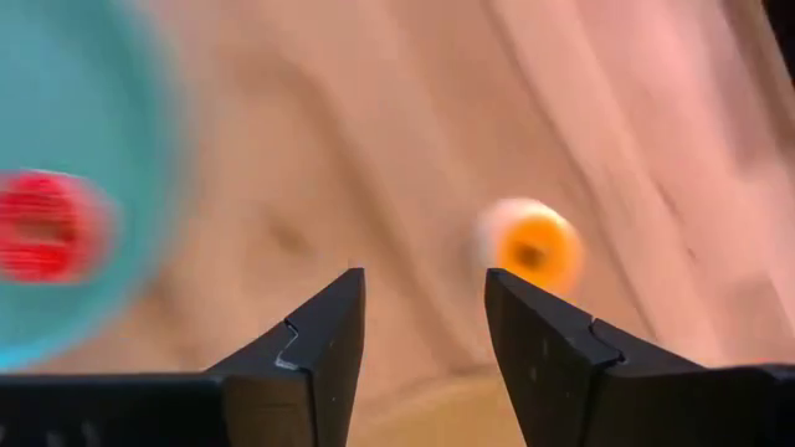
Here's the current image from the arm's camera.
Measure the gap from the fingertips to the tiny red donut at x=47, y=225.
[1] 16.9 cm
[2] 7.9 cm
[3] 11.5 cm
[4] 5.4 cm
1

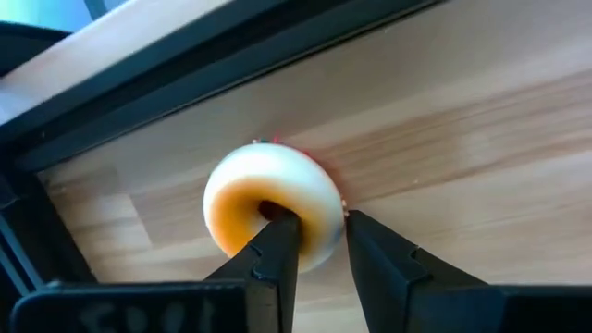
Measure the gap from the fingertips to the small orange-iced donut at x=294, y=186. Give it in centimetres.
1.8 cm.

